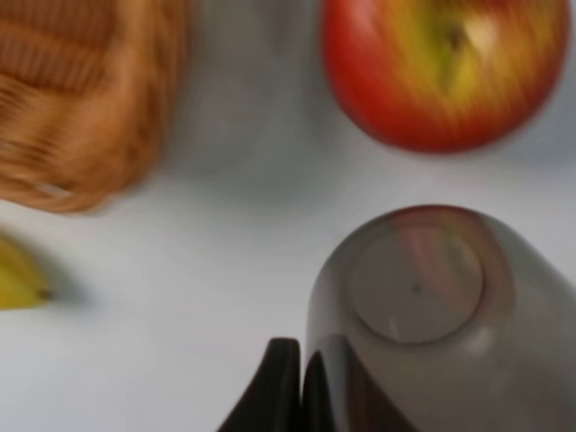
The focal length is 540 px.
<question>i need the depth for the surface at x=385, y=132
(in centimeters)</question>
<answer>About 17.0 centimetres.</answer>
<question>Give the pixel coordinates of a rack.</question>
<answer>Not in this picture.</answer>
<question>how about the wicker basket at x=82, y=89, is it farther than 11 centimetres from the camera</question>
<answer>Yes.</answer>
